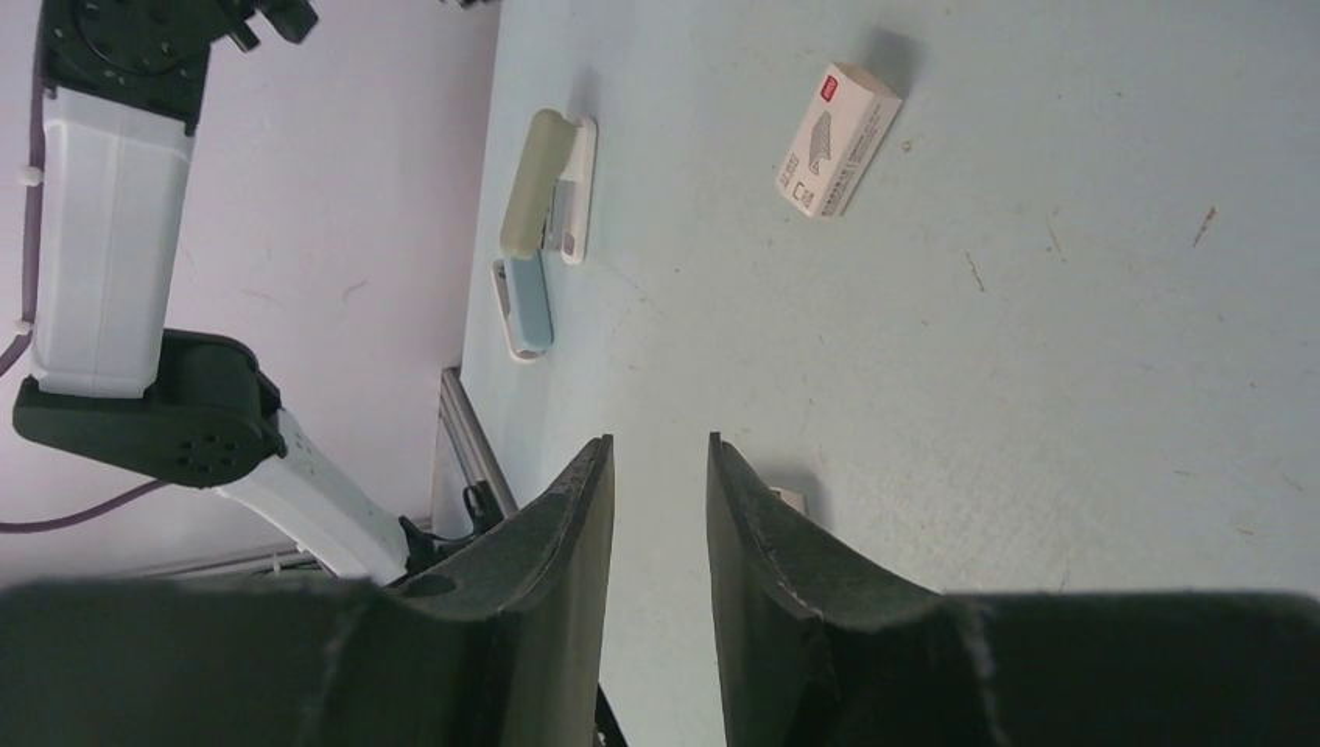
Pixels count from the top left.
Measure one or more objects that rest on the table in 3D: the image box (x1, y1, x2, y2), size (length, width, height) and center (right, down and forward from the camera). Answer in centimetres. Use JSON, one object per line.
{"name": "small white box", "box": [777, 62, 903, 218], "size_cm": [5.4, 2.9, 2.0], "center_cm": [7.4, -9.2, 26.7]}

